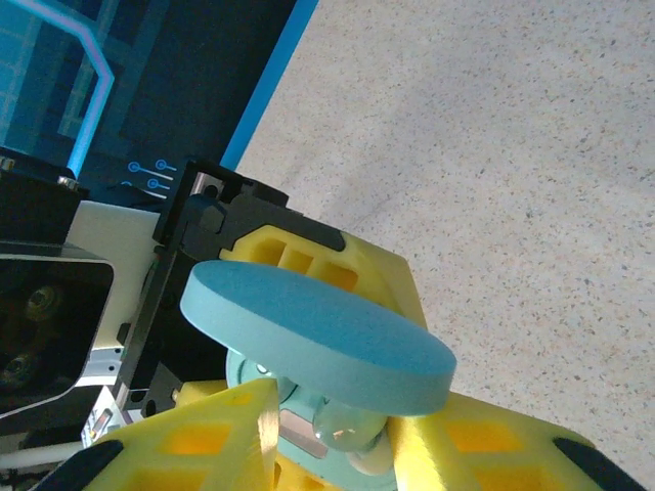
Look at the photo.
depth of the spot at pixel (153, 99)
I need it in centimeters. 62.5 centimeters
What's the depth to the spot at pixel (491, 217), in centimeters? 37.2 centimeters
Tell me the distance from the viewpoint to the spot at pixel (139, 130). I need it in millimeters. 638 millimeters
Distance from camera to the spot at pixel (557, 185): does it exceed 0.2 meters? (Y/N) Y
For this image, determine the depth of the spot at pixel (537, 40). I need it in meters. 0.373 meters
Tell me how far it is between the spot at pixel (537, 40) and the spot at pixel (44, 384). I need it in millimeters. 448 millimeters
